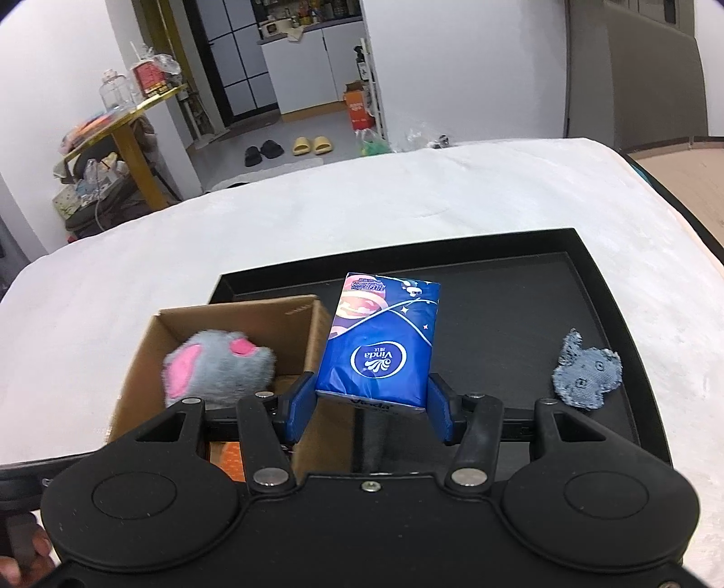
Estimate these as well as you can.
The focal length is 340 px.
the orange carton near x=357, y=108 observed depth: 184 cm.
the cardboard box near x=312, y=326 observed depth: 20 cm.
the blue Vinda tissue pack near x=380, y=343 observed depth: 14 cm.
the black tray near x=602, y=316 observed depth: 27 cm.
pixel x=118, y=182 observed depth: 108 cm.
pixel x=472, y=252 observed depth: 34 cm.
